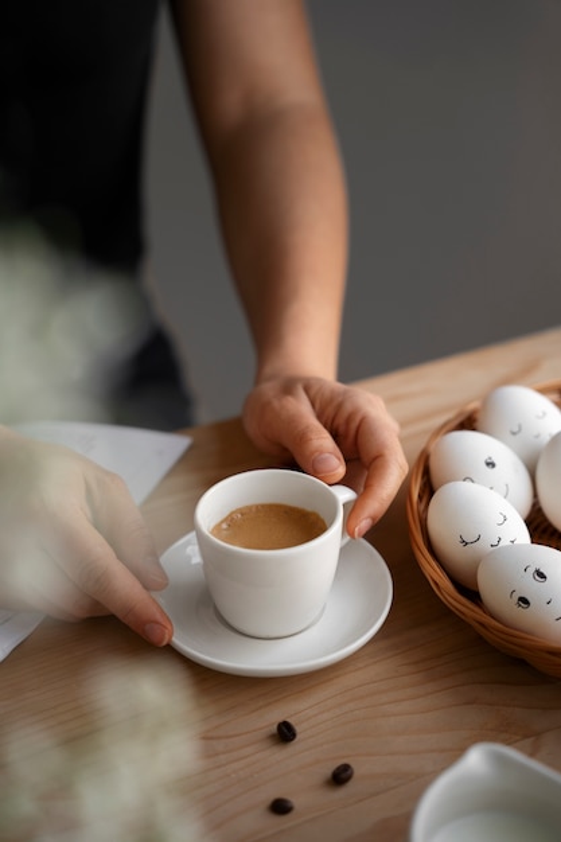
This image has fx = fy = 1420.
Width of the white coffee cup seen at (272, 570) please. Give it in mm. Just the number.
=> 71
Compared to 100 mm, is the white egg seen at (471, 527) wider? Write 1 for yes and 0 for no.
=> 0
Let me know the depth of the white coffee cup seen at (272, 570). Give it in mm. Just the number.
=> 704
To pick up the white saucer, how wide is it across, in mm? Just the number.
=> 112
